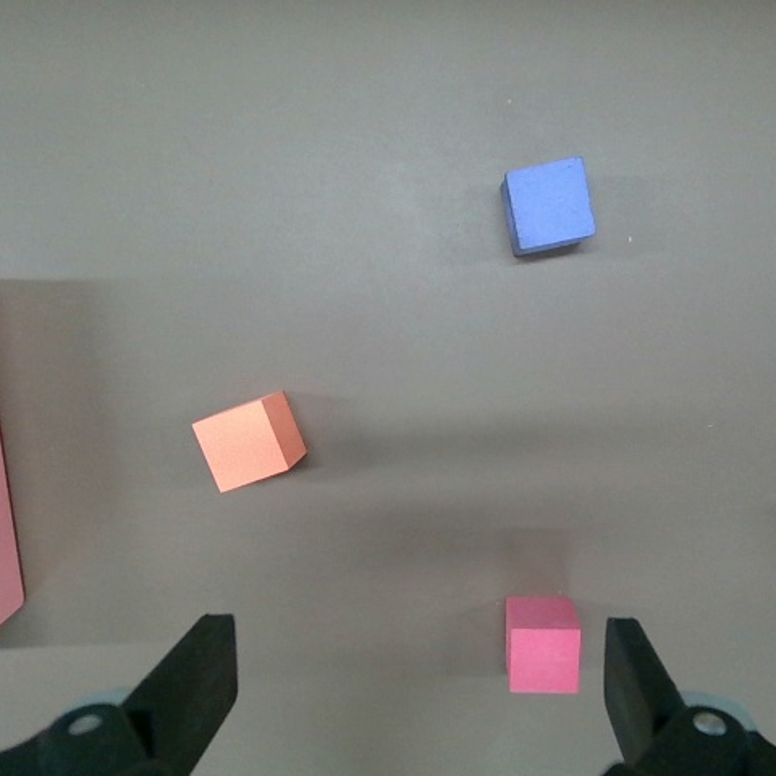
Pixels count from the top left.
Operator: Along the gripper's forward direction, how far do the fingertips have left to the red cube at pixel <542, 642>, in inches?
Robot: Approximately 13.5 in
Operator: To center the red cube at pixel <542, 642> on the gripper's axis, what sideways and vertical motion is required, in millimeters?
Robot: 76 mm to the right, then 174 mm down
